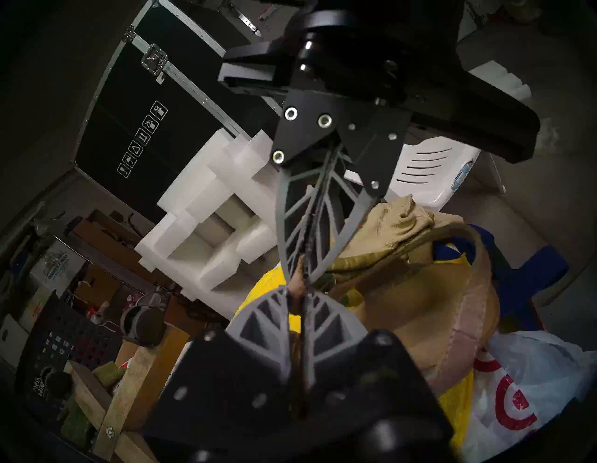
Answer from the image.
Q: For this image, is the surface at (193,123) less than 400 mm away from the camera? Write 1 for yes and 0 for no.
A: 0
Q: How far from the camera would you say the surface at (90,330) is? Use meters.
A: 0.491 m
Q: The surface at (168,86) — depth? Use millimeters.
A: 888 mm
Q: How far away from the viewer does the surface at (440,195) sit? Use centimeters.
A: 79.0 cm
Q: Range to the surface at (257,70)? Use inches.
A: 4.1 in
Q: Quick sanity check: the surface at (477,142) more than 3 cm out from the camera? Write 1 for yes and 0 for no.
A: 1
